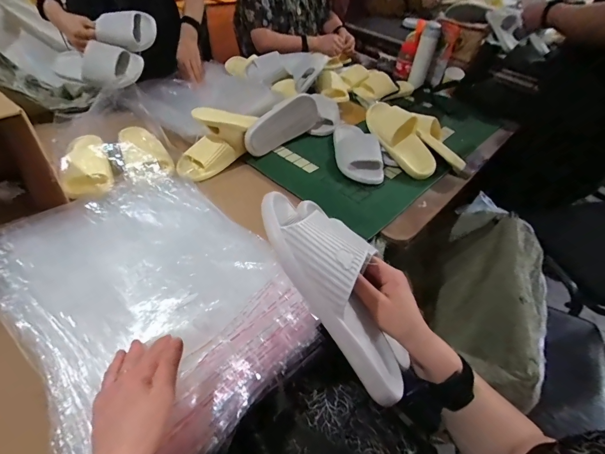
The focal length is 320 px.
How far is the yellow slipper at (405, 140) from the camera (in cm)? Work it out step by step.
Edge pixels: (375, 103), (433, 172)
True size across the view ≈ 24.6 cm
Apparent size = sqrt((433 - 375)^2 + (172 - 103)^2) = 90 px
Depth = focal length * true size / apparent size = 320 * 24.6 / 90 = 87.5 cm
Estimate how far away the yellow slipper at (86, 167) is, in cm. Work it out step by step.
Edge pixels: (77, 137), (91, 194)
True size across the view ≈ 13.3 cm
Apparent size = sqrt((91 - 77)^2 + (194 - 137)^2) = 59 px
Depth = focal length * true size / apparent size = 320 * 13.3 / 59 = 72.1 cm
